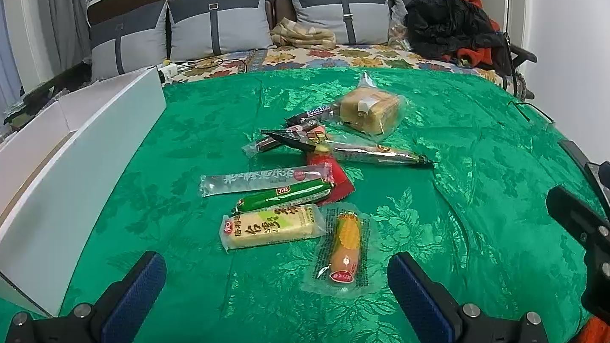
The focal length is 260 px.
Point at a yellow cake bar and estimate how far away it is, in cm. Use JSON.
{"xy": [272, 226], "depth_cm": 23.1}
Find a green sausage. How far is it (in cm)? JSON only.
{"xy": [284, 195], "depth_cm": 25.5}
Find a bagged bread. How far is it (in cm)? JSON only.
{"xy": [370, 109], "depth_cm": 33.3}
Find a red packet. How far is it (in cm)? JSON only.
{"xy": [336, 175], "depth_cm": 28.1}
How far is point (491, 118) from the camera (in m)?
0.39
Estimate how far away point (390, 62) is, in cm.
93.2
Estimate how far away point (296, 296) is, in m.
0.19
